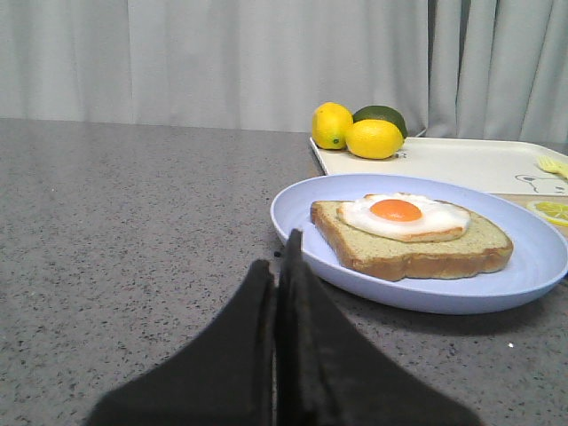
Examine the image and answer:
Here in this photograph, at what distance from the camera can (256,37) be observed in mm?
728

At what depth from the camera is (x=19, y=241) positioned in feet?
1.14

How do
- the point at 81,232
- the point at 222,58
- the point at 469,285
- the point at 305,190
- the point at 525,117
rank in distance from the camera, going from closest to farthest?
1. the point at 469,285
2. the point at 81,232
3. the point at 305,190
4. the point at 222,58
5. the point at 525,117

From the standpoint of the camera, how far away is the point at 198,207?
0.43 m

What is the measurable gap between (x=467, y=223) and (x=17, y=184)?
44.6 cm

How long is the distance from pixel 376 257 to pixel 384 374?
23.7 cm

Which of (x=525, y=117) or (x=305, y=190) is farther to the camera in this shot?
(x=525, y=117)

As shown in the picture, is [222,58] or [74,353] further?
[222,58]

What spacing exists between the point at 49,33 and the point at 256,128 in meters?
0.36

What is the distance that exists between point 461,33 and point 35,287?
29.20 inches

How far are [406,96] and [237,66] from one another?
11.94 inches

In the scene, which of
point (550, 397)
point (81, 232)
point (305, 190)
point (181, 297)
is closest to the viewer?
point (550, 397)

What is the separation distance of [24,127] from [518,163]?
0.77m

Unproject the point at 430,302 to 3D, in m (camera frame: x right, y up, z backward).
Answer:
(0.084, -0.063, -0.253)

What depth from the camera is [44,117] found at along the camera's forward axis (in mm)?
761

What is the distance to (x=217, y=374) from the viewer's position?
0.07 meters

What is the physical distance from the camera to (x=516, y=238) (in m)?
0.37

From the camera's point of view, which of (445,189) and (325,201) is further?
(445,189)

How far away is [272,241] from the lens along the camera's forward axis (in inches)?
14.44

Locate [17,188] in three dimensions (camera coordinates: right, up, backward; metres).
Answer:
(-0.277, 0.005, -0.455)

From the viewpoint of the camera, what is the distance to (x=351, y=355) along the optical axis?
0.07 metres

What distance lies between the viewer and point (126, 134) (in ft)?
2.31

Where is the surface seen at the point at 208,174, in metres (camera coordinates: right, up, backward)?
(-0.094, 0.023, -0.532)
